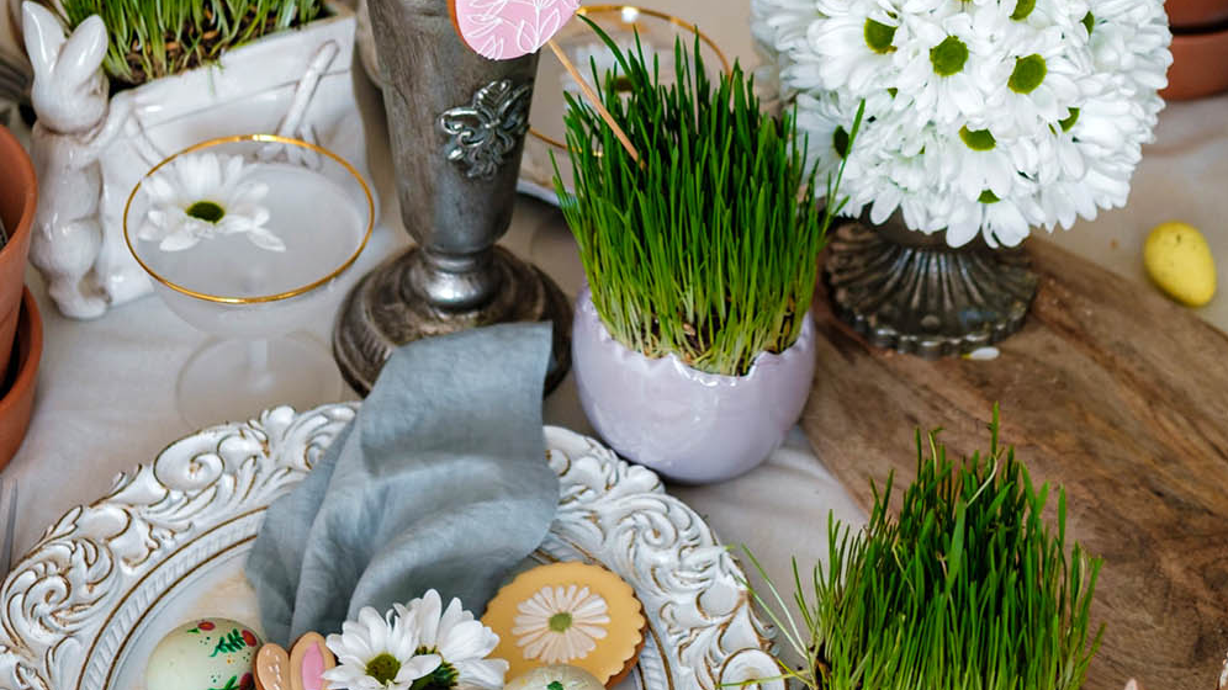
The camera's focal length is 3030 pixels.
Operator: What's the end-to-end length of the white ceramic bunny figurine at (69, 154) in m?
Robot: approx. 0.13 meters
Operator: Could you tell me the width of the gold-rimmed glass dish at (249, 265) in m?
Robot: approx. 0.09 meters
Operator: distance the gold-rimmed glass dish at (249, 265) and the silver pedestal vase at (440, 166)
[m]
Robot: approx. 0.10 meters
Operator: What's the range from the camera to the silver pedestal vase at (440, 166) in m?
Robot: approx. 1.26 meters
